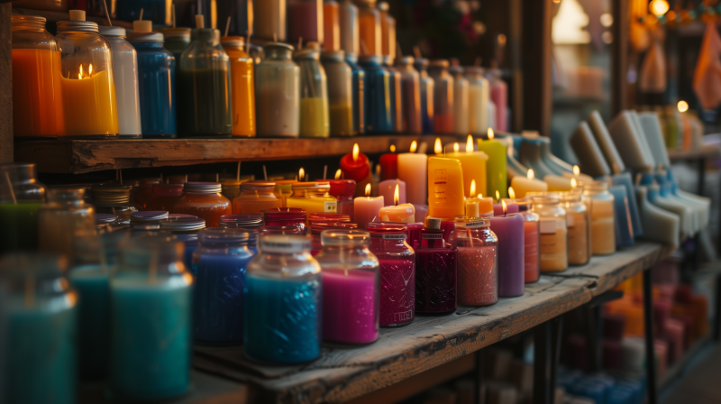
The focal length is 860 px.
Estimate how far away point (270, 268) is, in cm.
82.0
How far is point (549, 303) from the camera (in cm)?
112.9
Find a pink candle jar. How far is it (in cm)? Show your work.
Position in the image: (349, 287)
Endpoints: (344, 229), (354, 343)
Span in pixels = sqrt((354 - 344)^2 + (343 - 229)^2) = 114 px
Actual span ≈ 11.7 cm
Depth = focal length * actual span / span in pixels = 860 * 11.7 / 114 = 88.3 cm
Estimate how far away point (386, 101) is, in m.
1.568
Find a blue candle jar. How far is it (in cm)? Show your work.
Position in the image: (150, 320)
Endpoints: (148, 399), (153, 237)
Span in pixels = sqrt((153 - 148)^2 + (399 - 237)^2) = 162 px
Actual span ≈ 13.8 cm
Depth = focal length * actual span / span in pixels = 860 * 13.8 / 162 = 73.3 cm
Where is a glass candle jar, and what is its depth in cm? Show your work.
Position in the image: (283, 302)
Endpoints: (282, 362), (284, 235)
Span in pixels = sqrt((284 - 282)^2 + (362 - 235)^2) = 127 px
Actual span ≈ 12.2 cm
Depth = focal length * actual span / span in pixels = 860 * 12.2 / 127 = 82.6 cm
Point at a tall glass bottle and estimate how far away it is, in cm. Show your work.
Position in the image: (204, 87)
Endpoints: (204, 28), (205, 135)
Span in pixels = sqrt((205 - 204)^2 + (135 - 28)^2) = 107 px
Actual span ≈ 14.8 cm
Depth = focal length * actual span / span in pixels = 860 * 14.8 / 107 = 119.0 cm
